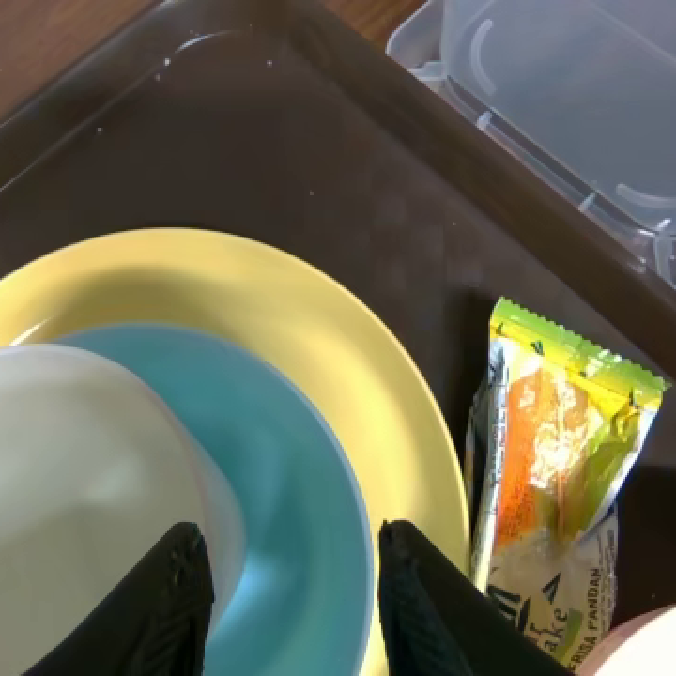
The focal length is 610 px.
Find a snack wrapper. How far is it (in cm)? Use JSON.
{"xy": [566, 404], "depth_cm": 17.6}
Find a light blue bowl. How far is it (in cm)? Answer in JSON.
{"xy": [293, 622], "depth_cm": 15.9}
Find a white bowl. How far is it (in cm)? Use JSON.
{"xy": [27, 472], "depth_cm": 12.0}
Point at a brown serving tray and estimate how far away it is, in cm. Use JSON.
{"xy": [235, 122], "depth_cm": 23.1}
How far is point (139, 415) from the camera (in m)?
0.118
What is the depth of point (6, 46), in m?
0.259
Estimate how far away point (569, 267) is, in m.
0.195
